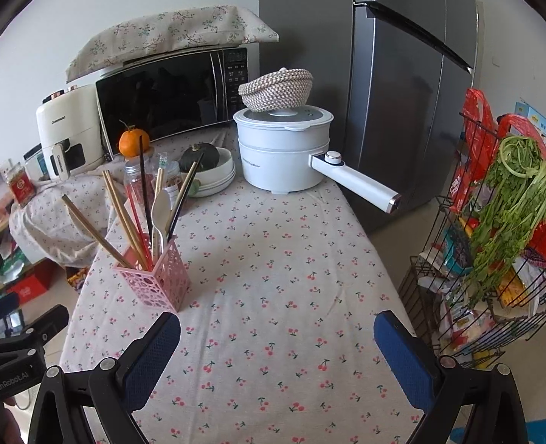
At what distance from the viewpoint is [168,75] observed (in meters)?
0.51

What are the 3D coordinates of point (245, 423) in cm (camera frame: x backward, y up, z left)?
(-19.4, -23.1, 3.5)

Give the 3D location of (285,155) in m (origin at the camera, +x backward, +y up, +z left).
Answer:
(-0.483, 0.142, -0.026)

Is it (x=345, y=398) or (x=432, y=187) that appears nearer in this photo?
(x=345, y=398)

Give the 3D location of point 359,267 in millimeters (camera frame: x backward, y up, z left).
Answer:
(-382, -77, -151)

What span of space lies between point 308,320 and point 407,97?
67.7cm

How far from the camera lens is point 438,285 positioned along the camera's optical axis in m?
0.38

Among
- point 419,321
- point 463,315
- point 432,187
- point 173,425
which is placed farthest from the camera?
point 432,187

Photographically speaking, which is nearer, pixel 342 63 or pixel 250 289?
pixel 250 289

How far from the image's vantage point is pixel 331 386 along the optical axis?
22.7 centimetres

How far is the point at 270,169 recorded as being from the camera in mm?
512

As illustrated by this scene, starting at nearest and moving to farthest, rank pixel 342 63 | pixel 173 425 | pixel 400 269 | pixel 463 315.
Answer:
pixel 173 425, pixel 463 315, pixel 342 63, pixel 400 269

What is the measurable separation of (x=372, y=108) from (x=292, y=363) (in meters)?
0.59

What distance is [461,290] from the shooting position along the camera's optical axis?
0.986 ft

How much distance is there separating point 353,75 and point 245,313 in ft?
1.98

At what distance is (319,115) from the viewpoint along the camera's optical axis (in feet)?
1.67

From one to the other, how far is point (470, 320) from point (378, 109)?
533 millimetres

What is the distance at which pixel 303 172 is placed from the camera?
0.52 metres

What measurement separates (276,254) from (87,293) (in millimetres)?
391

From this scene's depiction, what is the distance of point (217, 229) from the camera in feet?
1.54

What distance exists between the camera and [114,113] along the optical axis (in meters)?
0.48

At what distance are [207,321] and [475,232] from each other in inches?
15.42
